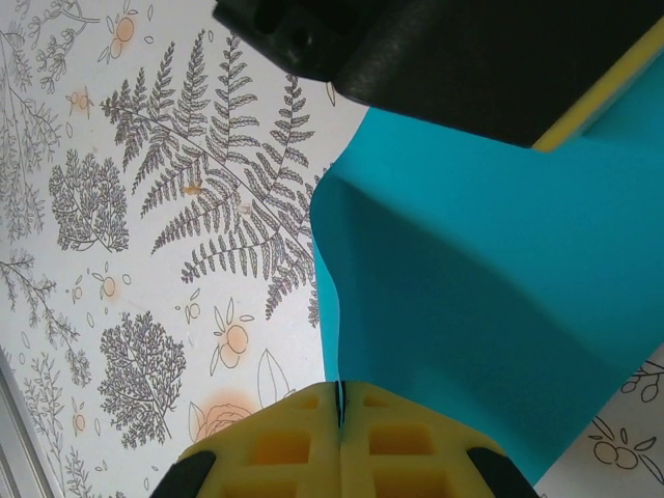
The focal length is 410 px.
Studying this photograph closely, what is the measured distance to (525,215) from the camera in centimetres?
10.7

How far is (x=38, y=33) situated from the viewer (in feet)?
0.745

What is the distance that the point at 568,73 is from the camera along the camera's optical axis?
0.064 m

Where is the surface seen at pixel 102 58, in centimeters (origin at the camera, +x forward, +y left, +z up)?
(19.9, 11.5, 9.4)

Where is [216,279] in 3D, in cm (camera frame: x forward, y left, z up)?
(16.0, 4.7, -1.2)

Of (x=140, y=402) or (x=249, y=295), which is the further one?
(x=140, y=402)

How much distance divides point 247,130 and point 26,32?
18.5 cm

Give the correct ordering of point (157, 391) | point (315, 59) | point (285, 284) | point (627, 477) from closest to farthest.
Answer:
point (315, 59) < point (627, 477) < point (285, 284) < point (157, 391)

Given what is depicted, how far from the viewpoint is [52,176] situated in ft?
0.714

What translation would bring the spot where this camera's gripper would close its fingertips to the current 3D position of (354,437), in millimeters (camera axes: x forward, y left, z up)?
(-27, -2, 5)

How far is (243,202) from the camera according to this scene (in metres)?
0.154

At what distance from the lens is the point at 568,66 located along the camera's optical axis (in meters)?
0.063

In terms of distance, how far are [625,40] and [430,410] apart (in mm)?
69

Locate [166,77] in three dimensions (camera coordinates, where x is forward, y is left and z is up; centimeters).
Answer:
(17.6, 7.4, 7.5)

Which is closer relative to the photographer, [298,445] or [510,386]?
[298,445]

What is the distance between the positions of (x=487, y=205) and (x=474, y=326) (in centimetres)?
3.4

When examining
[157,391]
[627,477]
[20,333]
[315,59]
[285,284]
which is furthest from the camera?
[20,333]

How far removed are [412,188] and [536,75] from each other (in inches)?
2.39

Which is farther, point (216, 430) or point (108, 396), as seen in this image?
point (108, 396)

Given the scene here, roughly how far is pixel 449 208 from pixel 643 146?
47 mm

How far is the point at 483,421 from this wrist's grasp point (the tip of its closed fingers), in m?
0.046

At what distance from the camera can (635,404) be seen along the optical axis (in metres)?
0.096

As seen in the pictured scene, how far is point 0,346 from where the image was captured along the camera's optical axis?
240 mm

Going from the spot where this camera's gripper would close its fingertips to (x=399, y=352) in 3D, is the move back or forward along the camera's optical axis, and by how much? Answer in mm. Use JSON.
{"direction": "forward", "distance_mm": 29}

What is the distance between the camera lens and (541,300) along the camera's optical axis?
106mm

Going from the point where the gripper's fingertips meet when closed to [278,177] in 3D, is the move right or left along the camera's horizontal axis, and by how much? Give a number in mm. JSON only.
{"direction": "left", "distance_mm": 22}

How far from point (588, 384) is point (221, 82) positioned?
0.523 feet
